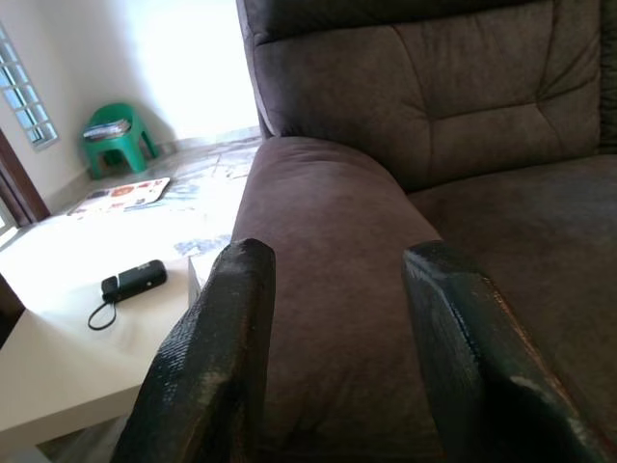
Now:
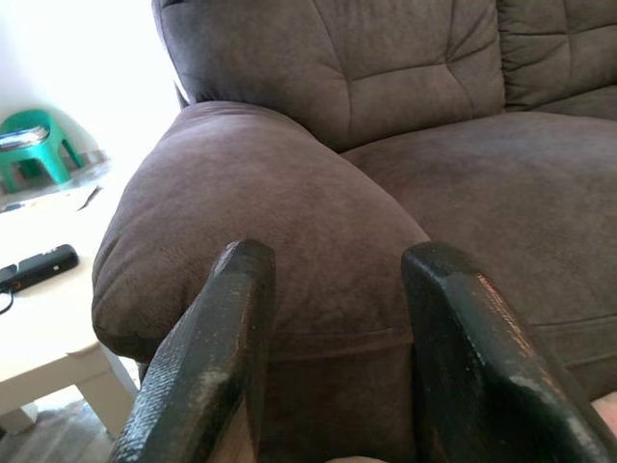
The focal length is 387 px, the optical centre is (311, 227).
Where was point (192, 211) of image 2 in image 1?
[306, 320]
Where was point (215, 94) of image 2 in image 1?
[300, 130]
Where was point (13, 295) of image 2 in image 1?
[115, 306]
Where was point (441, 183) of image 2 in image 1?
[526, 252]
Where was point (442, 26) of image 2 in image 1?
[537, 64]
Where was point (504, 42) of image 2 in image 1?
[605, 79]
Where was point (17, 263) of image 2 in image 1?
[117, 276]
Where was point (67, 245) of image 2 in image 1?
[158, 261]
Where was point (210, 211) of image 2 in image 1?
[323, 323]
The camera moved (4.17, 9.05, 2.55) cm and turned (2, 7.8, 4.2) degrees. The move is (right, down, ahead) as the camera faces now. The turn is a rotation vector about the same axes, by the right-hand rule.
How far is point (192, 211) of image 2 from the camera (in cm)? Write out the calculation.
In image 1: (306, 320)
Lens distortion: small
Without the rotation = (306, 320) rotated by (-2, -7.8, -4.2) degrees = (260, 338)
Shift in y = 338 - 211 = 127 px
Pixels from centre = 338 - 227 = 111 px
Depth = (focal length * move down - pixels from centre * move ahead) / shift = (387 * 9.05 - 111 * 2.55) / 127 = (3502.35 - 283.05) / 127 = 3219.3 / 127 = 25.3 cm
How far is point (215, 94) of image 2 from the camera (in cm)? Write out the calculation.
In image 1: (300, 130)
Lens distortion: small
Without the rotation = (300, 130) rotated by (-2, -7.8, -4.2) degrees = (240, 146)
Shift in y = 146 - 94 = 52 px
Pixels from centre = 146 - 227 = -81 px
Depth = (focal length * move down - pixels from centre * move ahead) / shift = (387 * 9.05 - (-81) * 2.55) / 52 = (3502.35 - (-206.55)) / 52 = 3708.9 / 52 = 71.3 cm
